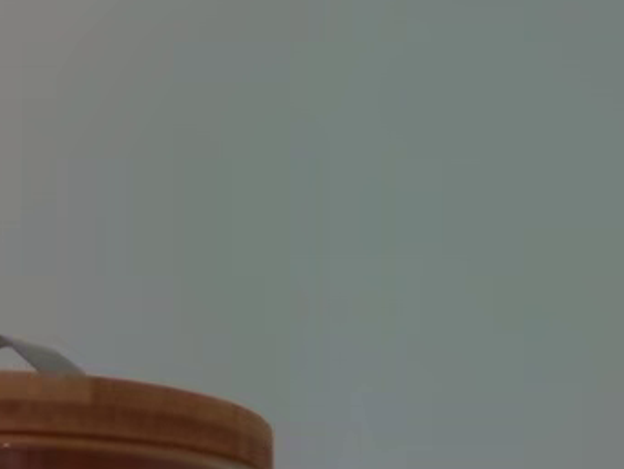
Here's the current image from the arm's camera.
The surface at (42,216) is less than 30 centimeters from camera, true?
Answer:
no
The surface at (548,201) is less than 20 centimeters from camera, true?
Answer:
no
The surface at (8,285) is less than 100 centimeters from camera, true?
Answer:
yes
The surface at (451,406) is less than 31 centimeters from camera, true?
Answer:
no
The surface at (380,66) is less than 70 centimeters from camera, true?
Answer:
yes
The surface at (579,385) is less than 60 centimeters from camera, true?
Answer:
yes
